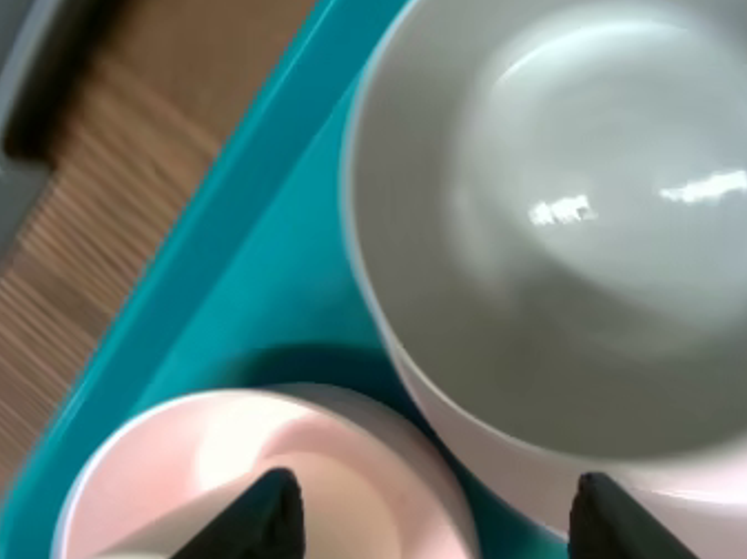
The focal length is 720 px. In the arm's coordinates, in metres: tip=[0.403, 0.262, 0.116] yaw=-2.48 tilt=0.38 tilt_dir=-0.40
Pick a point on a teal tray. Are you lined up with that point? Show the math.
Teal tray: pixel (244, 316)
Spot straight below the gripper: (506, 338)
Offset right in the picture: about -0.084 m
Offset up in the picture: about 0.000 m
Picture right, in the arm's axes = (cos(yaw), sin(yaw)) = (cos(-2.48), sin(-2.48)) = (-0.789, -0.614)
Picture up, in the arm's axes = (-sin(yaw), cos(yaw)) = (0.614, -0.789)
Move = offset right * picture right + offset up * picture up = -0.084 * (-0.789, -0.614) + 0.000 * (0.614, -0.789) = (0.066, 0.052) m
Target = tip + move = (0.403, 0.262) + (0.066, 0.052) = (0.469, 0.314) m
Length of the move = sqrt(0.066^2 + 0.052^2) = 0.084 m
Lined up (within 0.02 m)? 0.084 >= 0.02, so no
